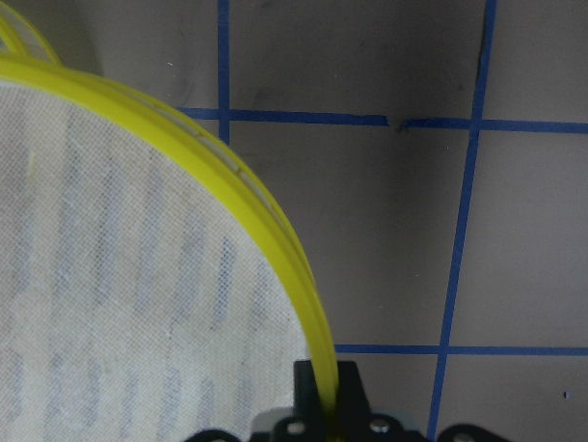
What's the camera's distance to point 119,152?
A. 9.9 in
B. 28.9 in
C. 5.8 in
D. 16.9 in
C
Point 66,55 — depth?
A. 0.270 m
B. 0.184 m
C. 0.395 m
C
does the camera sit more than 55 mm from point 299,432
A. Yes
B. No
A
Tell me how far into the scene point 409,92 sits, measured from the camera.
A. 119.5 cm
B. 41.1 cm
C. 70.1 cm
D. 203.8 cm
B
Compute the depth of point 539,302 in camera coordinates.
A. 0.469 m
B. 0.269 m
A
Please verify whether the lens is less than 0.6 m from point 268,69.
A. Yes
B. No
A
